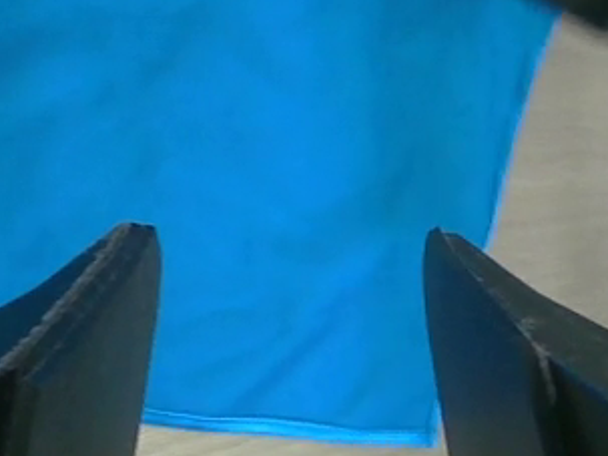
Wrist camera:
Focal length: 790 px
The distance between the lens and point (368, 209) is 0.40 m.
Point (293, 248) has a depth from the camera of 0.37 m.
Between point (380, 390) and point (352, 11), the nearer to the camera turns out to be point (352, 11).
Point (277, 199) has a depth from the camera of 0.36 m.
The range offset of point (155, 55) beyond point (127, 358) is 0.18 m.
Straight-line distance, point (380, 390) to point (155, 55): 0.22 m.
